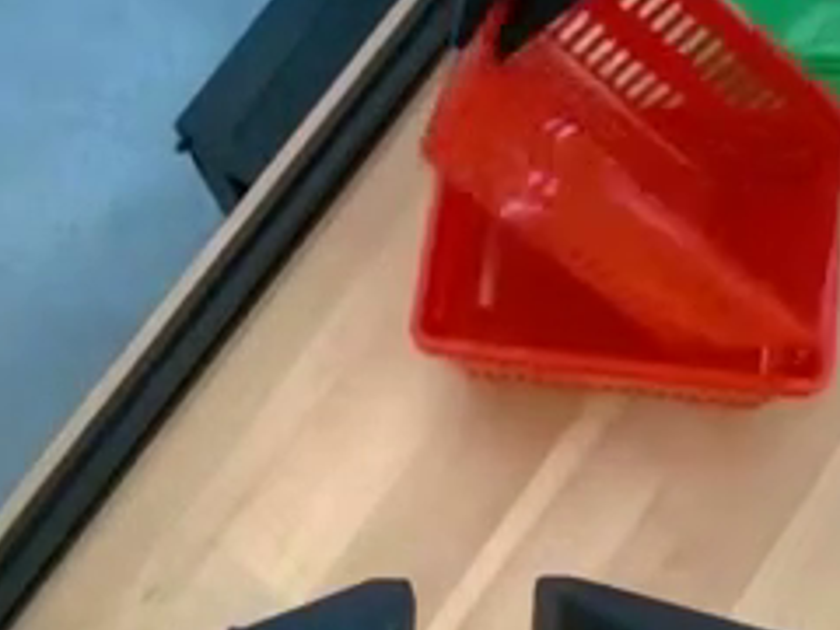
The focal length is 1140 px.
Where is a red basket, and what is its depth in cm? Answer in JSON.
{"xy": [645, 138], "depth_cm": 44.5}
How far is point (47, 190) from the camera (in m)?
1.562
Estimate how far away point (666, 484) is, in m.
0.466
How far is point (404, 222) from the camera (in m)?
0.518
